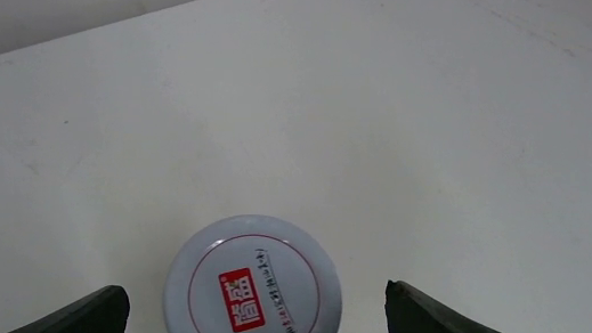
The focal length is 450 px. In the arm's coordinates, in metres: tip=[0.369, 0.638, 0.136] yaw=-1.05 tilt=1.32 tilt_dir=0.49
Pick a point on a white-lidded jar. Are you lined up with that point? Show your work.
White-lidded jar: pixel (252, 303)
Spot straight below the gripper: (255, 293)
Offset right in the image ≈ -0.001 m
Offset up in the image ≈ -0.003 m
Image right, in the arm's axes = (cos(yaw), sin(yaw)) = (cos(-1.05), sin(-1.05)) = (0.498, -0.867)
Image up, in the arm's axes = (-sin(yaw), cos(yaw)) = (0.867, 0.498)
Move = offset right × image right + offset up × image up = -0.001 × (0.498, -0.867) + (-0.003) × (0.867, 0.498) = (-0.003, -0.001) m
Goal = tip + move = (0.369, 0.638) + (-0.003, -0.001) = (0.366, 0.637) m
Length of the move = √((-0.003)² + (-0.001)²) = 0.003 m
Lined up (within 0.02 m)? 0.003 < 0.02, so yes
